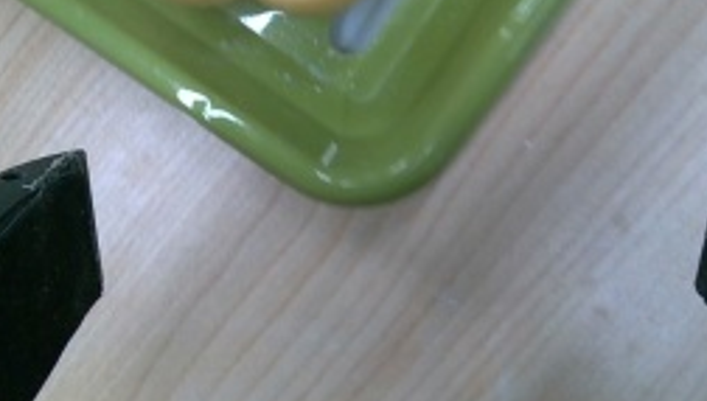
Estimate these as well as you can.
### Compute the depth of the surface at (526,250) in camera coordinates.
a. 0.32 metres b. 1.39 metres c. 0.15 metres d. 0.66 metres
c

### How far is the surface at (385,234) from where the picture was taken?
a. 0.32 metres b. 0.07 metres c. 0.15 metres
c

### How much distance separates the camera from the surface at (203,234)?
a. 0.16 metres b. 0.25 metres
a

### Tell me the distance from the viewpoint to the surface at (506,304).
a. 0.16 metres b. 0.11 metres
a

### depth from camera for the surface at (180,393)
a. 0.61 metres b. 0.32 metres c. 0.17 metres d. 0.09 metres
c

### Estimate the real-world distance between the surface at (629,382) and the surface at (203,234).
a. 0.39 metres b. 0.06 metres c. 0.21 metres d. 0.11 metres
d

